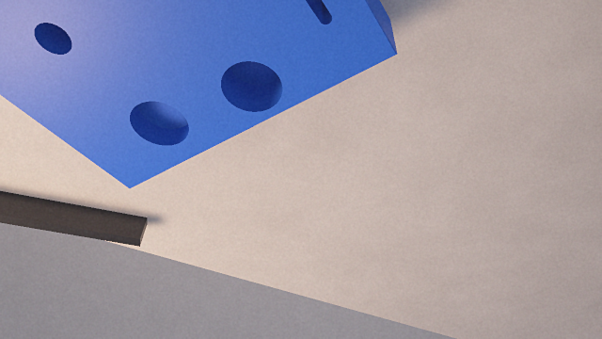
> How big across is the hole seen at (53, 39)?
16 mm
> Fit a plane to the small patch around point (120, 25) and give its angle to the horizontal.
0°
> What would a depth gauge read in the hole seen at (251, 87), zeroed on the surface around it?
22 mm
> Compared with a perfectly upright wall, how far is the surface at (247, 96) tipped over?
0°
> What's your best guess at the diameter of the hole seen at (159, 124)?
30 mm
